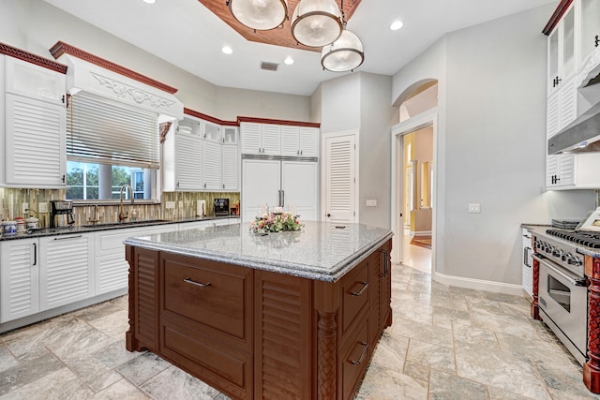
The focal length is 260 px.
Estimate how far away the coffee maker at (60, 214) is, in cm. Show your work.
Endpoints: (62, 200), (62, 227)
True size ≈ 30.5 cm
Apparent size = 227 − 200 = 27 px
Depth = focal length × true size ÷ apparent size = 260 × 30.5 ÷ 27 = 293.7 cm
